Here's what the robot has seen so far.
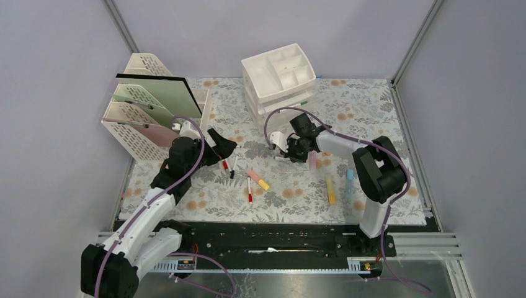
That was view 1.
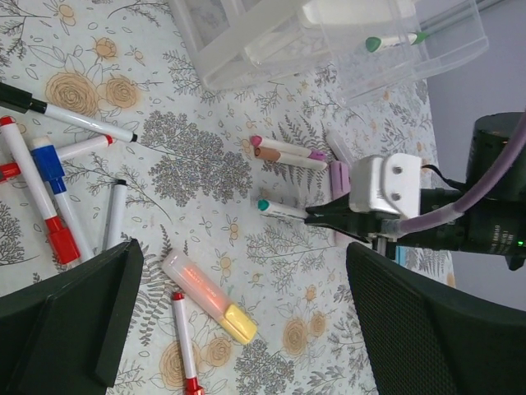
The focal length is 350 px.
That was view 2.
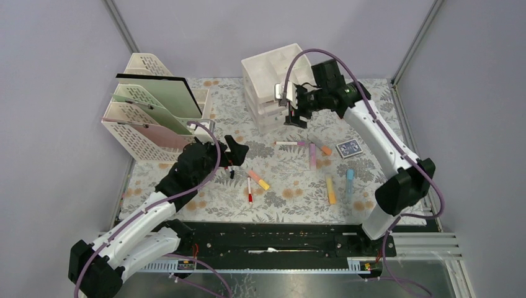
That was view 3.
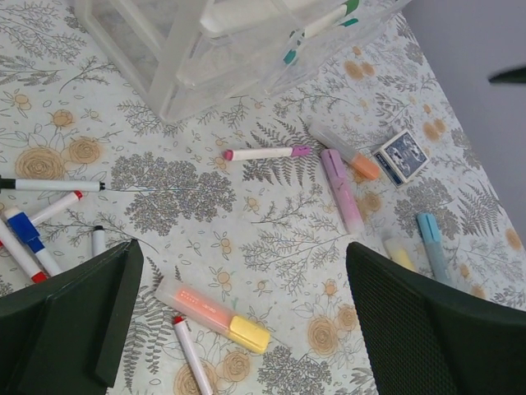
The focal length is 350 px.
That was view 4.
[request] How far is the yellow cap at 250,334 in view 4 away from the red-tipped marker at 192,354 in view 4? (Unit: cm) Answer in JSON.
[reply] {"answer_cm": 5.5}
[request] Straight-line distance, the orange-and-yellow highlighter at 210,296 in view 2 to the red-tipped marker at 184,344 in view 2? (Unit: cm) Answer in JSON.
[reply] {"answer_cm": 4.5}
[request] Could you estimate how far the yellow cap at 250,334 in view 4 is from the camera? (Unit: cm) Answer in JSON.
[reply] {"answer_cm": 32.5}
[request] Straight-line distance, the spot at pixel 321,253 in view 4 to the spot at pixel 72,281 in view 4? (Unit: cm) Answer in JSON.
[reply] {"answer_cm": 35.5}
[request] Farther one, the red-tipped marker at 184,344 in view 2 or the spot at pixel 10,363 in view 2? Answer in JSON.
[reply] {"answer": "red-tipped marker at 184,344 in view 2"}
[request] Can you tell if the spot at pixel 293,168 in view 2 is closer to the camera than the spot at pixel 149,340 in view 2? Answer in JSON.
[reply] {"answer": false}
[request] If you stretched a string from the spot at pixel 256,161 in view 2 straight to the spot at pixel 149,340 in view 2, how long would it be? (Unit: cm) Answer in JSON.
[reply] {"answer_cm": 21.3}
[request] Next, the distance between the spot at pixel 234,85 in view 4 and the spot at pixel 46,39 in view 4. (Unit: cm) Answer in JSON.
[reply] {"answer_cm": 20.5}
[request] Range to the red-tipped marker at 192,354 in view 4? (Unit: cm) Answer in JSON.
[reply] {"answer_cm": 30.2}
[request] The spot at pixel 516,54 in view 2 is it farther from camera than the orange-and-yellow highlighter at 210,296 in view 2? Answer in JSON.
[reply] {"answer": true}
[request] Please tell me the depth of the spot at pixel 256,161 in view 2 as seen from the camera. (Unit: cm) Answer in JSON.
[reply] {"answer_cm": 39.9}
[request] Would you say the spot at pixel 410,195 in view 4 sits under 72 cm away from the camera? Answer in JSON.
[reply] {"answer": true}
